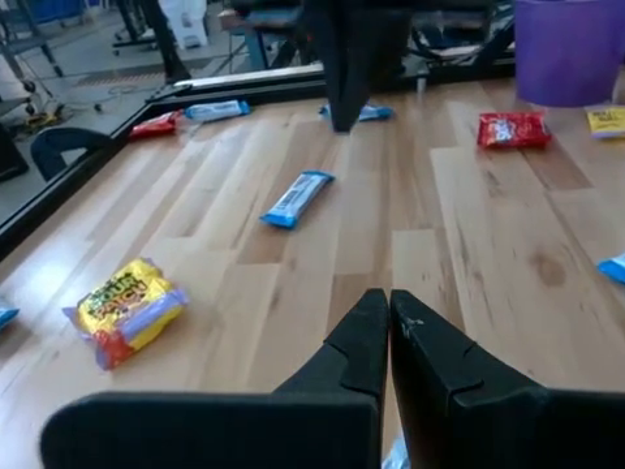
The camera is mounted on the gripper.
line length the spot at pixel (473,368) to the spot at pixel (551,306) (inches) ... 9.0
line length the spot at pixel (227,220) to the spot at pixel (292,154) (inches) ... 5.3
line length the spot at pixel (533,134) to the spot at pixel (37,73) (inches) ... 229.0
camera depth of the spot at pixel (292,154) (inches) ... 19.7
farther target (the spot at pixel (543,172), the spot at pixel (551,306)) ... spot at pixel (543,172)
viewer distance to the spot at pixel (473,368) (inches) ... 2.5
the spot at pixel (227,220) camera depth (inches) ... 16.0
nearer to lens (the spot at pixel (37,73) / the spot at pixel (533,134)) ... spot at pixel (533,134)
